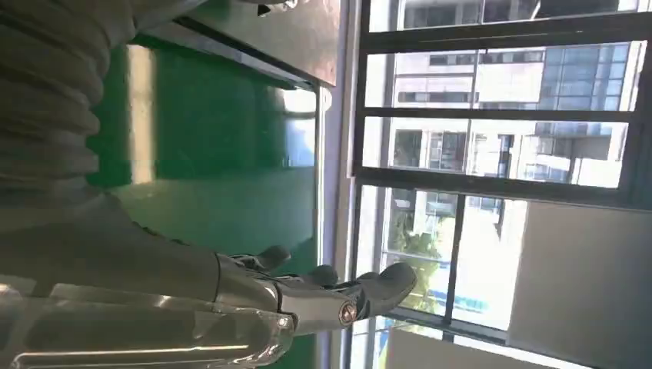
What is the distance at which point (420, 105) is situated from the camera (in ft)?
8.961

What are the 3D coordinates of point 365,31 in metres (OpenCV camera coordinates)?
(0.331, -1.311, 2.798)

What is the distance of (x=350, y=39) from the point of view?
2.732 meters

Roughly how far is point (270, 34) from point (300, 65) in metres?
0.112

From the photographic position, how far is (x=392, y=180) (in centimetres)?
286.4

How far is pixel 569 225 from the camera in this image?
2328 millimetres

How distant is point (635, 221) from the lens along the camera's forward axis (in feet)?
7.146

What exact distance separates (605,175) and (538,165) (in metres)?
0.404

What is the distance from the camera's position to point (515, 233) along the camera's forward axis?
8.253ft

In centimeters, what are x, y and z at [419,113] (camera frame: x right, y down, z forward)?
(76.6, -60.7, 273.7)

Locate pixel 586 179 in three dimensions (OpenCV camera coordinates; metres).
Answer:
(1.828, -0.053, 2.315)

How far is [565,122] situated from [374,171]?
1.446m

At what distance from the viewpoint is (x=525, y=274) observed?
2.446 meters

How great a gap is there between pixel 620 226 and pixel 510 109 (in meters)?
1.070

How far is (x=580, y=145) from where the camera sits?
91.09 inches

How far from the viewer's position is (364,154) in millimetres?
2956
